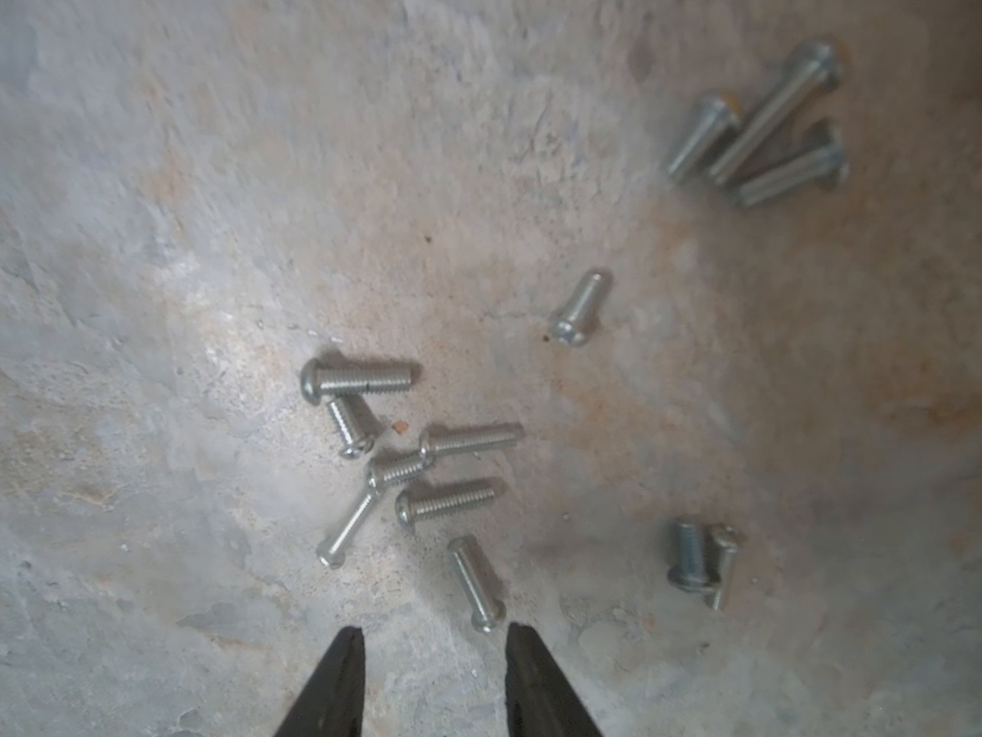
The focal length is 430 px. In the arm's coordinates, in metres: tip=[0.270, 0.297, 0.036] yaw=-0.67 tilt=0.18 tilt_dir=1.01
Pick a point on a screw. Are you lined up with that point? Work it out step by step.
Screw: pixel (814, 69)
Going straight down, the gripper lands at: (440, 574)
Error right in the image: about 0.067 m
Error up in the image: about 0.107 m
Image right, in the arm's axes = (cos(yaw), sin(yaw)) = (cos(-0.67), sin(-0.67)) = (0.784, -0.621)
Image up, in the arm's axes = (-sin(yaw), cos(yaw)) = (0.621, 0.784)
Move = error right * image right + error up * image up = 0.067 * (0.784, -0.621) + 0.107 * (0.621, 0.784) = (0.119, 0.042) m
New position = tip + move = (0.270, 0.297) + (0.119, 0.042) = (0.389, 0.339) m
Length of the move = sqrt(0.119^2 + 0.042^2) = 0.126 m
Lined up (within 0.02 m)? 0.126 >= 0.02, so no
